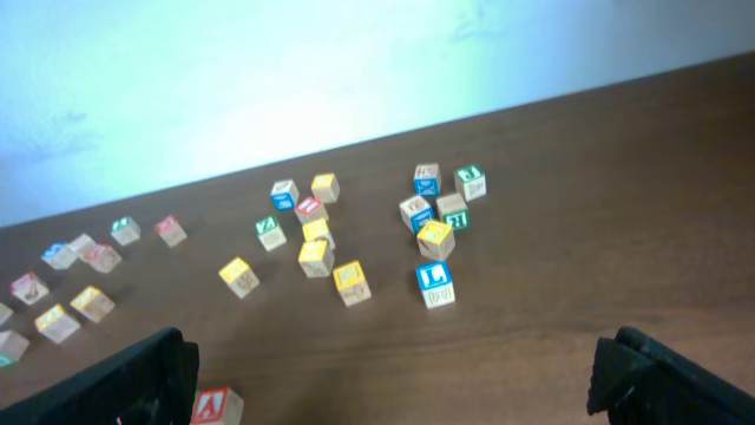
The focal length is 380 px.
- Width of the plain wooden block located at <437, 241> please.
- ~4.0 cm
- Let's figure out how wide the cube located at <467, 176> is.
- ~3.9 cm
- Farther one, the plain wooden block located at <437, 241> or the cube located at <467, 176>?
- the cube
